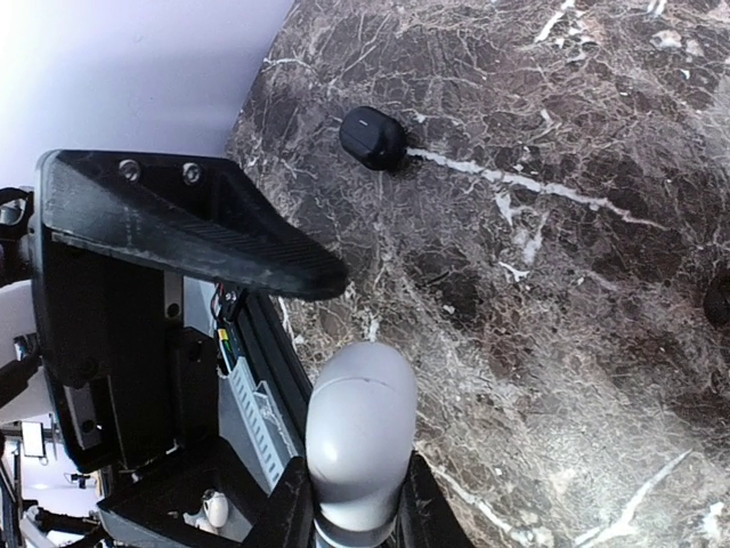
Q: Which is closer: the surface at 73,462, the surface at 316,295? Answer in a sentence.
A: Weighing the surface at 73,462 against the surface at 316,295 for camera distance, the nearer is the surface at 316,295.
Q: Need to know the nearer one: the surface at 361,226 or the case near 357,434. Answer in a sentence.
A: Measured from the camera, the closer of the surface at 361,226 and the case near 357,434 is the case near 357,434.
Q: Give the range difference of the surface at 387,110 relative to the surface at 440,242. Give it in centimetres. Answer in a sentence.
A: The front-to-back separation from the surface at 440,242 back to the surface at 387,110 is 5.1 centimeters.
